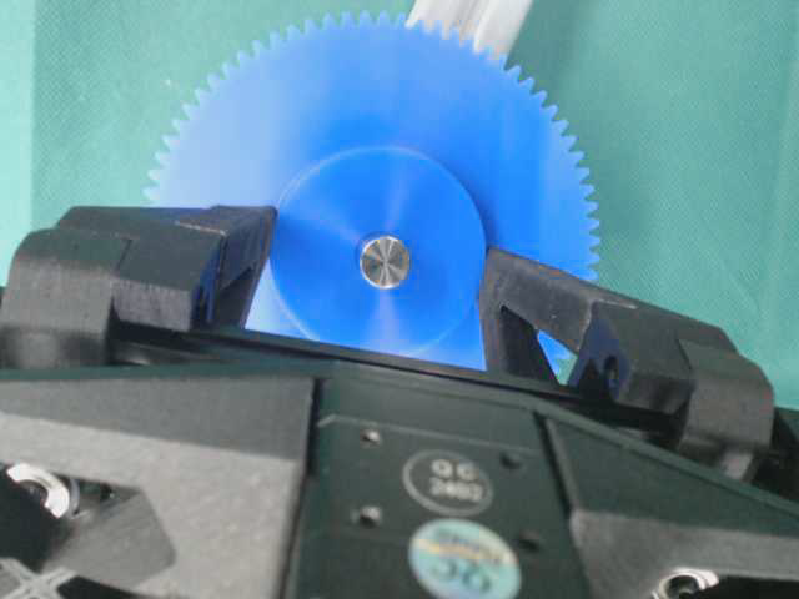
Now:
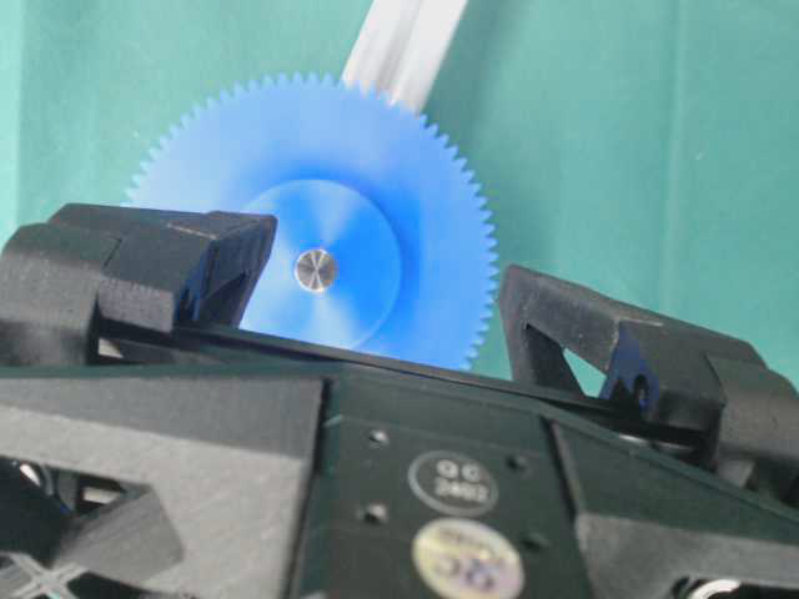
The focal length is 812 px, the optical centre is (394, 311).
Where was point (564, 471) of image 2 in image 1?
on the gripper
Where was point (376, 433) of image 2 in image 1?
moved
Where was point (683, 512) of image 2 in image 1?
on the gripper
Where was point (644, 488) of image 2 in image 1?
on the gripper
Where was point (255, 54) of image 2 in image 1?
out of view
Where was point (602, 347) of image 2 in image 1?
moved
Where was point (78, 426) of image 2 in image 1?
moved
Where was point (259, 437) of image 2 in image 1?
moved
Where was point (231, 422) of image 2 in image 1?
moved
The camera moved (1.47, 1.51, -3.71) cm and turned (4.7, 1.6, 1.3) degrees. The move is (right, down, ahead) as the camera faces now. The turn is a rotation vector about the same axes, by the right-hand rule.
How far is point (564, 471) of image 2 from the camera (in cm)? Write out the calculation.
Match in image 1: it moves with the camera, so can't triangulate
Depth ≈ 9.5 cm
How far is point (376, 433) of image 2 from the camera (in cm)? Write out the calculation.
Match in image 1: it moved, so can't triangulate
Depth ≈ 9.2 cm
